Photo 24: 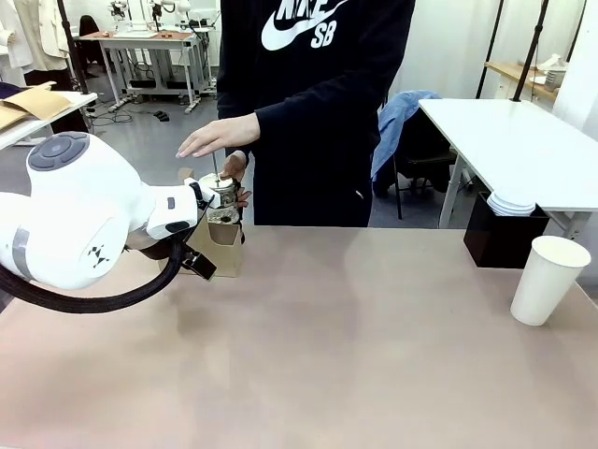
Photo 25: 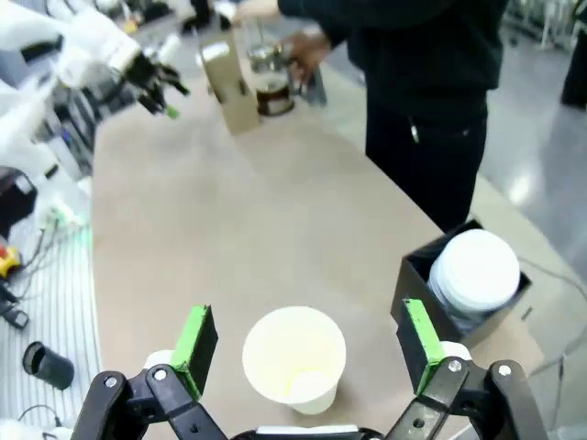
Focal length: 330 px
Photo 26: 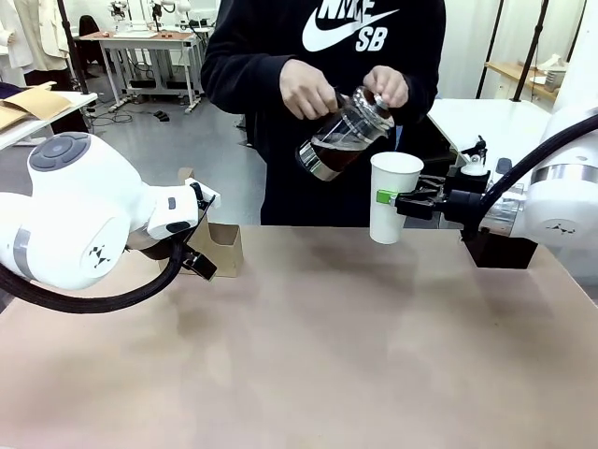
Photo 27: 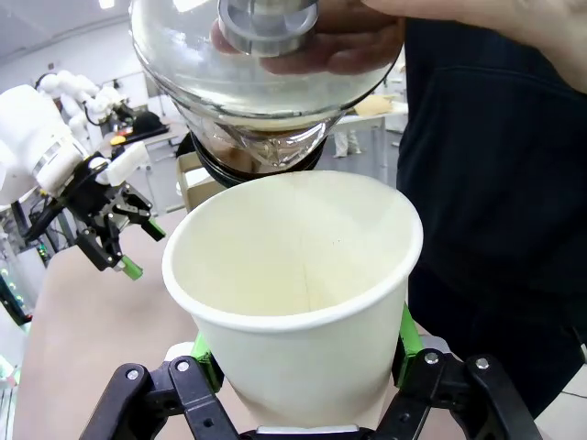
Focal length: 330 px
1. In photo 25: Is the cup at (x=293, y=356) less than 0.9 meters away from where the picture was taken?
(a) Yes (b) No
a
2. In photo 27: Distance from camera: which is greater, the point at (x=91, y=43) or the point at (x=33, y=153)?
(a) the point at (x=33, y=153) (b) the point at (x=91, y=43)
b
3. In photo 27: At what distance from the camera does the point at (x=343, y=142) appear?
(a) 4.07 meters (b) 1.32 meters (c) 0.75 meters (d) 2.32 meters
a
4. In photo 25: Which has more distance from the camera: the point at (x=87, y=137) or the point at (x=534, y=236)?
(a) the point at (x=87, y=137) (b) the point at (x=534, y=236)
a
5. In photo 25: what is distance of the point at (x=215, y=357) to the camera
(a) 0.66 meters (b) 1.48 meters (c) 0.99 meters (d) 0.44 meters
d
